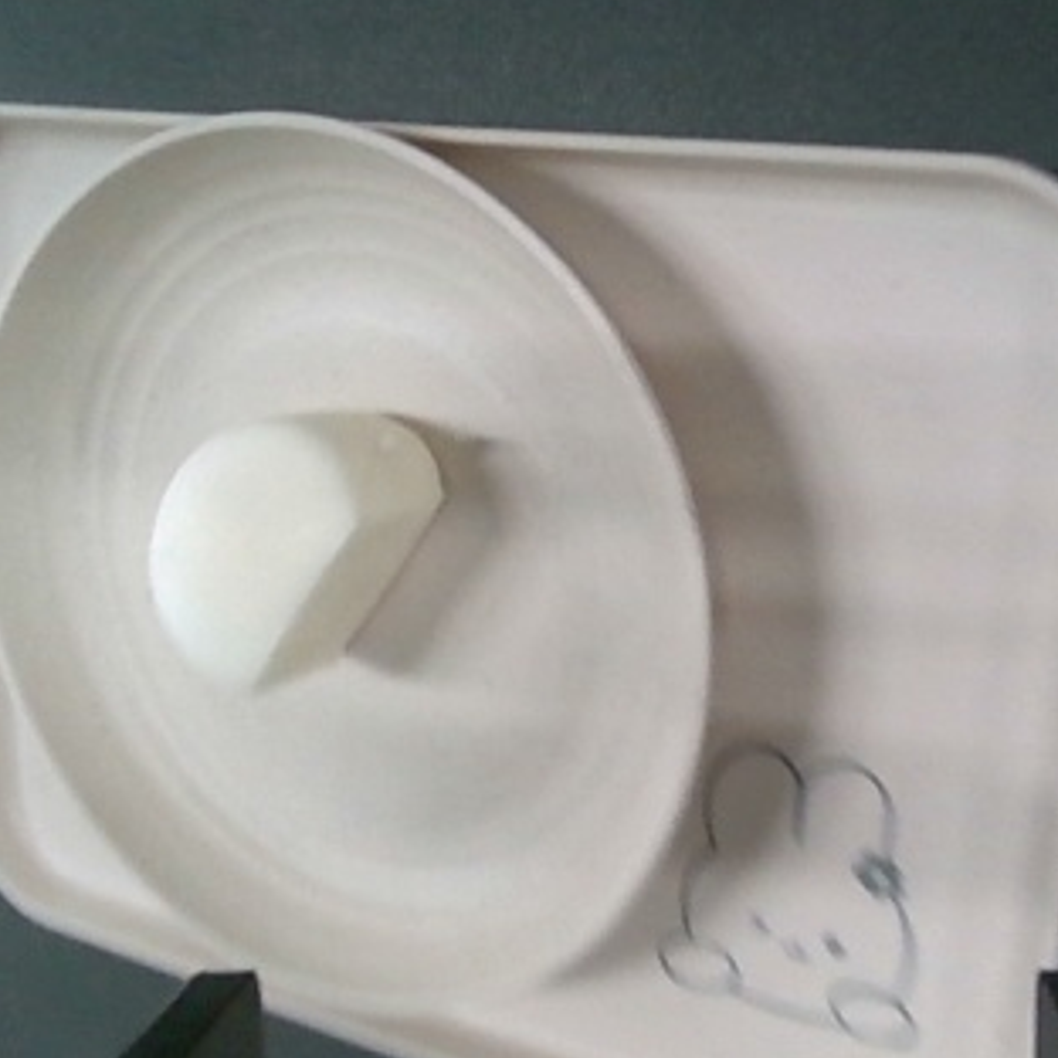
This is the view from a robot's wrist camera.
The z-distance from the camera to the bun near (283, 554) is 26.5 cm.
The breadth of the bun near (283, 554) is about 5.0 cm.
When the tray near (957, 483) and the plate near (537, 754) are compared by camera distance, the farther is the plate.
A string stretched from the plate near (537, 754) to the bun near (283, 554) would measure 7.5 cm.
